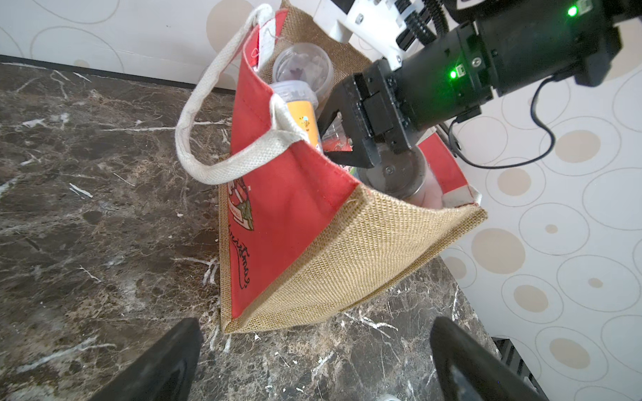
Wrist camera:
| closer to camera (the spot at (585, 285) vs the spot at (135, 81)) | spot at (135, 81) |
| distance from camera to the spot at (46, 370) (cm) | 19.2 |
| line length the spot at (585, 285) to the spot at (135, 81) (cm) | 90.6 |
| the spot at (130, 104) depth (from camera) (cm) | 35.1 |
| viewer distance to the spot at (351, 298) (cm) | 26.4 |
